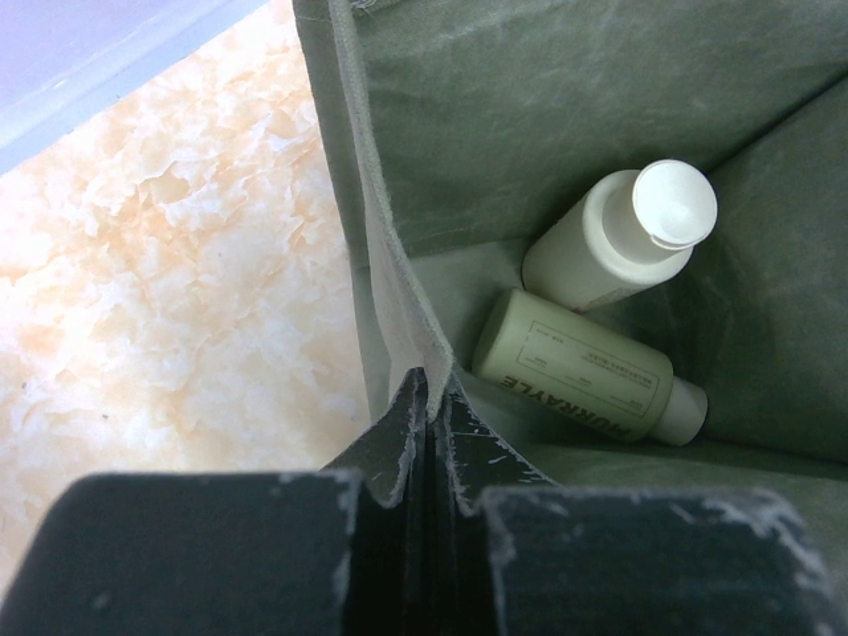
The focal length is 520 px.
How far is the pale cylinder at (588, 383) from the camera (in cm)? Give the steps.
Real span ≈ 6.4 cm
Opposite edges: (572, 419), (613, 331)
Span in pixels = √((613 − 572)² + (419 − 331)²) = 97 px
Depth = focal length × real span / span in pixels = 520 × 6.4 / 97 = 34.3 cm
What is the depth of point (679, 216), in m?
0.257
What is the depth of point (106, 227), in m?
0.379
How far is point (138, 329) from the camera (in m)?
0.369
